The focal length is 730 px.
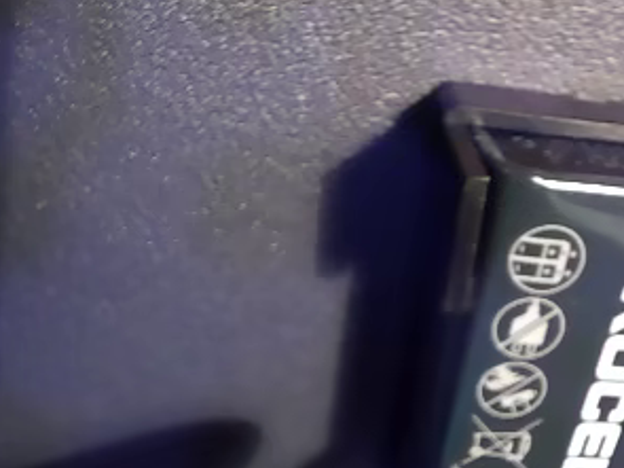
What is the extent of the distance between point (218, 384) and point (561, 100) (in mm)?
64

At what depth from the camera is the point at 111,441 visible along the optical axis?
116mm

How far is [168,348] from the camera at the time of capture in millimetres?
110

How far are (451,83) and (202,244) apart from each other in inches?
1.56

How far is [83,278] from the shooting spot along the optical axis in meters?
0.104

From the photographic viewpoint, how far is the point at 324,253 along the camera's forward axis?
0.107 metres

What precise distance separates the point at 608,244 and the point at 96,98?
2.53 inches

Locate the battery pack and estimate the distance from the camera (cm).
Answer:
(582, 365), 9.1 cm

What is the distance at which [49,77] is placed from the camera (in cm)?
9.3

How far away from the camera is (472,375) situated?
0.300 ft

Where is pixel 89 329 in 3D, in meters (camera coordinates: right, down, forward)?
(-0.033, 0.014, 0.107)

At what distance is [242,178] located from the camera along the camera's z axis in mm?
102

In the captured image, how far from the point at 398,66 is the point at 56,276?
0.178 feet

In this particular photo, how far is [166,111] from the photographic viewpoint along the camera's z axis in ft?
0.318

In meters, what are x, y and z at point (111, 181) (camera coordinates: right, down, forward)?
(-0.027, -0.007, 0.099)
